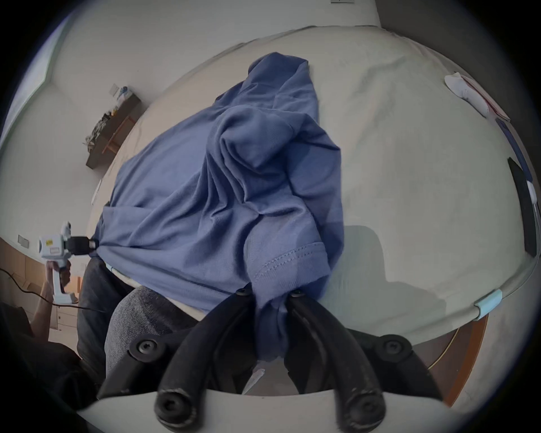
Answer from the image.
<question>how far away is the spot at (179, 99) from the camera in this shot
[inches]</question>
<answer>17.3</answer>
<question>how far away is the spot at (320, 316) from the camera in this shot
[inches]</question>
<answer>2.6</answer>
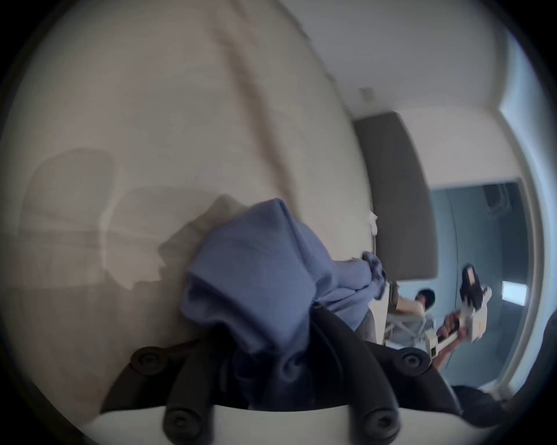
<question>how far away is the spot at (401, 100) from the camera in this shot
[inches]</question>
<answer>37.6</answer>
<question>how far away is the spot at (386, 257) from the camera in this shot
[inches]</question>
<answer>39.3</answer>
